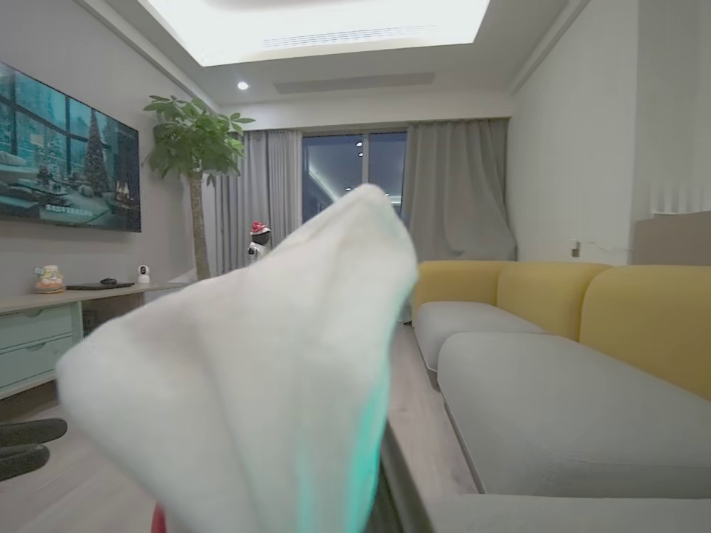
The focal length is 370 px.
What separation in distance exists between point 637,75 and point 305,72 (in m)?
2.841

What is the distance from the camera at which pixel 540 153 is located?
302.4cm

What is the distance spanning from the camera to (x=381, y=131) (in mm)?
4134

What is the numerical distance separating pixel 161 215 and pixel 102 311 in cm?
108.0

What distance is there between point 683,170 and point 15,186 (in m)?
3.295

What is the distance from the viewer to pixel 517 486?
2.439ft

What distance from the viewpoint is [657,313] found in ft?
4.053

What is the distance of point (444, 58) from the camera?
11.133ft

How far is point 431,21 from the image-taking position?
2.996 metres

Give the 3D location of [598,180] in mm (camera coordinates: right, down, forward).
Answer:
(1350, -479, 2188)

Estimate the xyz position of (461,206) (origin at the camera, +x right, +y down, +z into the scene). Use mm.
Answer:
(1023, -586, 3720)

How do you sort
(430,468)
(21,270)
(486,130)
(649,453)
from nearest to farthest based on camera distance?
(649,453) → (430,468) → (21,270) → (486,130)

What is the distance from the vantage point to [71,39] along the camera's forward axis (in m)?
2.257

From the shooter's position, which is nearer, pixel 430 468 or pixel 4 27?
pixel 430 468

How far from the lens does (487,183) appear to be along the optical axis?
3709 mm

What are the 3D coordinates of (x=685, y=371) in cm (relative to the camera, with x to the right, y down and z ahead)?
(91.1, 29.3, 109.0)

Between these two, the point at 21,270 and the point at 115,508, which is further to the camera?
the point at 21,270

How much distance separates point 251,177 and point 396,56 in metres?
1.933

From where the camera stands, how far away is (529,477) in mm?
719

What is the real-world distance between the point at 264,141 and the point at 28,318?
10.437 ft

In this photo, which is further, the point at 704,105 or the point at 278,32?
the point at 278,32

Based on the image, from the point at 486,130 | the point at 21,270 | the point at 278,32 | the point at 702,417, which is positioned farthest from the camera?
the point at 486,130

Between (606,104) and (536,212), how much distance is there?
0.990 metres
